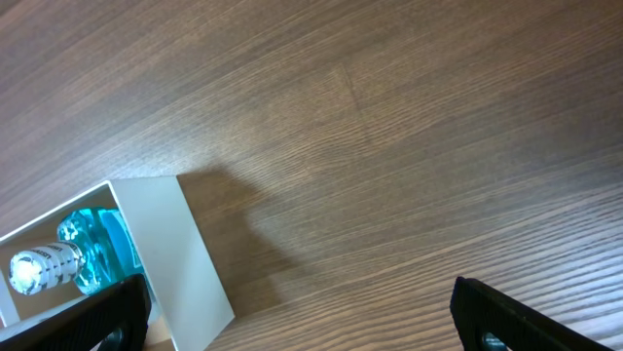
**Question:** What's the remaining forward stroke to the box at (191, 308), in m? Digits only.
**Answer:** 0.156

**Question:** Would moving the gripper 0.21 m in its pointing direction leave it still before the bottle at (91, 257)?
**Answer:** No

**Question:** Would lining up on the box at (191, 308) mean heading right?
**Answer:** No

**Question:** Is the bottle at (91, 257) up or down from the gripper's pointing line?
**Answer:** down

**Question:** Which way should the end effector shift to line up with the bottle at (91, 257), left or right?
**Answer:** left

